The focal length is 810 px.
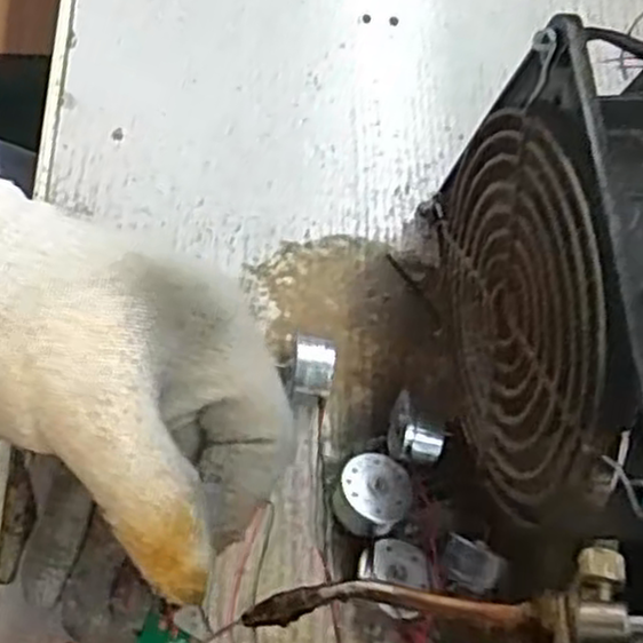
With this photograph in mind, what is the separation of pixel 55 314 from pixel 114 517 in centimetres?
5.0

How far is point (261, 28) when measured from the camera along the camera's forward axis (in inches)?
12.68

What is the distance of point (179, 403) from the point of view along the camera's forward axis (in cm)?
21.7

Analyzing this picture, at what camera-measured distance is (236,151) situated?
30.8cm

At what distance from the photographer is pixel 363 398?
0.966 ft

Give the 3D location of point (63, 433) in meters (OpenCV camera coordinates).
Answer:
(-0.062, 0.026, 0.189)

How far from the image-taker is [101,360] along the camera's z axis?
19.4cm

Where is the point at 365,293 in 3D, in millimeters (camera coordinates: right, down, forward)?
(14, -11, 303)

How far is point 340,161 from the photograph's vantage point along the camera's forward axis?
315 millimetres

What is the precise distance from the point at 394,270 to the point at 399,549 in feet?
0.32

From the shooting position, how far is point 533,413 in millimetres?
225

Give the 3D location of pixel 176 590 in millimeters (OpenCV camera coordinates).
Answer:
(-36, 64, 201)

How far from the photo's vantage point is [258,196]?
0.30 metres

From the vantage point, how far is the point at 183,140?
0.31 meters
